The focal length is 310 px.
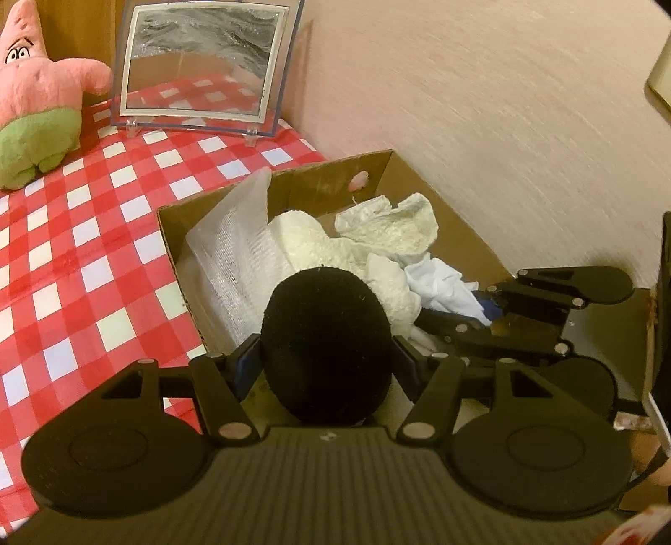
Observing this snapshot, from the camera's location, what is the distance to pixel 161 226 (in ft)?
0.552

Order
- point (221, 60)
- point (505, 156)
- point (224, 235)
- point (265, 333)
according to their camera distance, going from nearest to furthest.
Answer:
point (265, 333) < point (224, 235) < point (505, 156) < point (221, 60)

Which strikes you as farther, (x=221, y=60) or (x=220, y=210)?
(x=221, y=60)

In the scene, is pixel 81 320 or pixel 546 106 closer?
pixel 546 106

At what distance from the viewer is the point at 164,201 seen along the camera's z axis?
0.264 m

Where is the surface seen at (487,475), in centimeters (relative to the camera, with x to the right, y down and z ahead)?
(3.0, 3.9, 4.3)

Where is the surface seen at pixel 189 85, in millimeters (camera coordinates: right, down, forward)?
(-159, -207, 292)

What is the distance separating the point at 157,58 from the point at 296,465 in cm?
39.6

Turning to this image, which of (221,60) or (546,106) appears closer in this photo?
(546,106)

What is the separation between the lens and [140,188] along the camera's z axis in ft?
0.871

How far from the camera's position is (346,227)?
21.7 cm

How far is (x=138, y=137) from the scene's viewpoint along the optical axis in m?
0.307

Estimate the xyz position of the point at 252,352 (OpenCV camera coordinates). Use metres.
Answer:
(-0.032, 0.037, 0.128)

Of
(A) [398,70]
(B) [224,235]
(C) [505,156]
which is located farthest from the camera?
(A) [398,70]

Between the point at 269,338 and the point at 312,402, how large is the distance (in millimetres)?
34

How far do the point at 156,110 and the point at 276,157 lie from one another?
165 mm

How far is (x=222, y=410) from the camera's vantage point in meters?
0.067

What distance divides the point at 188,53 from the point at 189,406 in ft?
1.146

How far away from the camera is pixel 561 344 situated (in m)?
0.123

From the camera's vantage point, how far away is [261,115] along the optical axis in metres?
0.323

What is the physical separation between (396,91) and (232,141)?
19.4 centimetres

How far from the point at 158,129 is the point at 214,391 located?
1.198 ft

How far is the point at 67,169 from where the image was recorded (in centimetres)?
25.3
